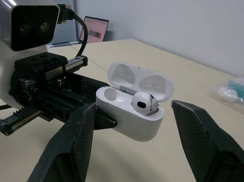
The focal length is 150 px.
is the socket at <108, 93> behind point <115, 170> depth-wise no
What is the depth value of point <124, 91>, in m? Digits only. 0.119
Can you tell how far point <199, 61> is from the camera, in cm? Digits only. 66.4
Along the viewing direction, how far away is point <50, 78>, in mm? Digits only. 132
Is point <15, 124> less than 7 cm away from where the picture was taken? no
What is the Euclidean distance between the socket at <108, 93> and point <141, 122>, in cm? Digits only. 3.4
